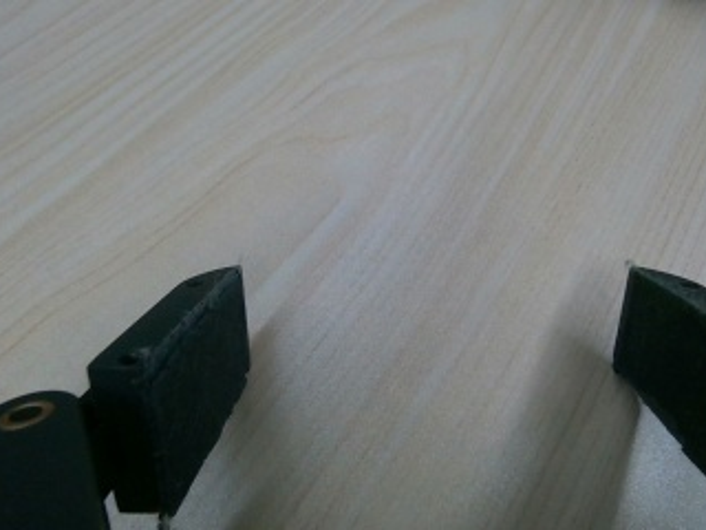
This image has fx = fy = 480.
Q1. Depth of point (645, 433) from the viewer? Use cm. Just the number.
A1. 9.1

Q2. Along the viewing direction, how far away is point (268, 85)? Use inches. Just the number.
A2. 5.7

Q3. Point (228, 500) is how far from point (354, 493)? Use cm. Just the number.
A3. 2.4

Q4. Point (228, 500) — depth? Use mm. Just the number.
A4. 92

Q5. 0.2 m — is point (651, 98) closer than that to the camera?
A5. Yes.

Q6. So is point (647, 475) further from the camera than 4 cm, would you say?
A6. Yes.

